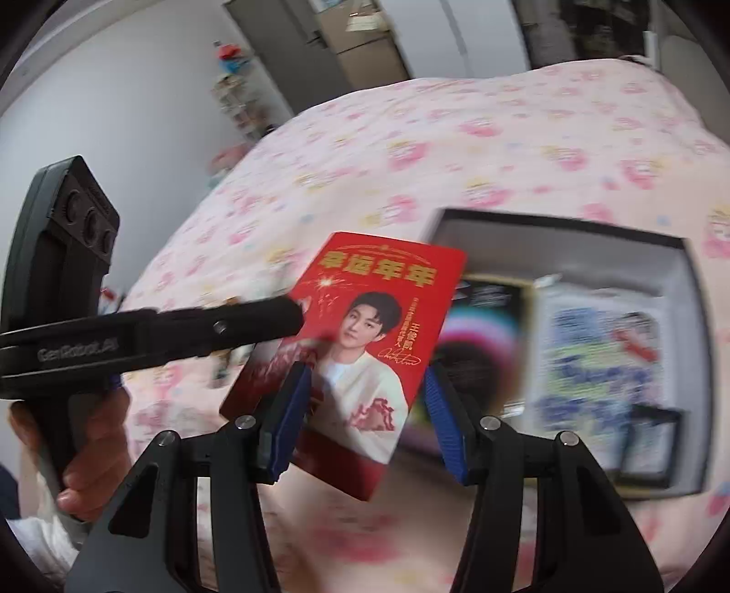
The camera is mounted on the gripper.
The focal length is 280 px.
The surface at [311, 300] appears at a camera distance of 5.8in.
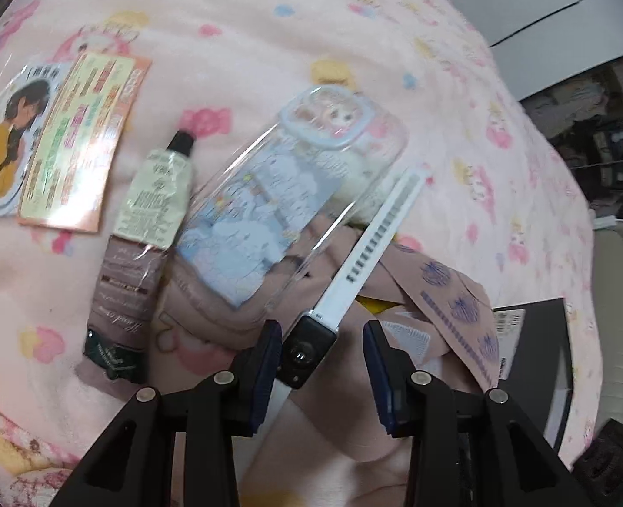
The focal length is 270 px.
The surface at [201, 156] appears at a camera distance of 5.4in.
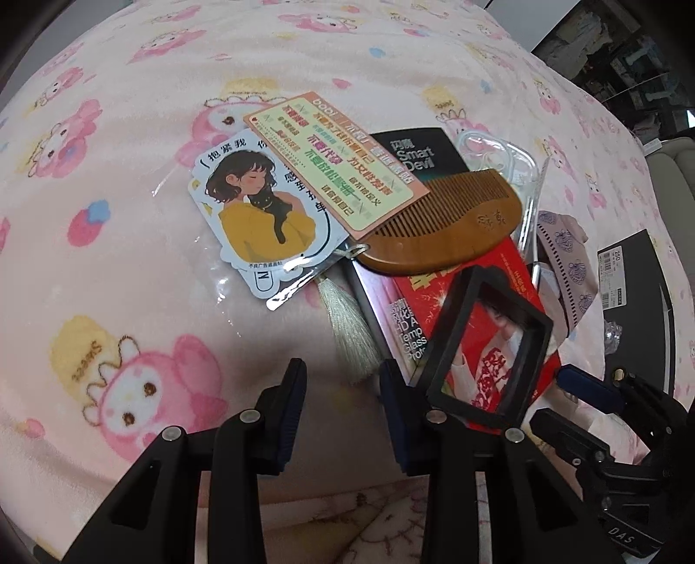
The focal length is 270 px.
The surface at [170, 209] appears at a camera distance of 4.5in.
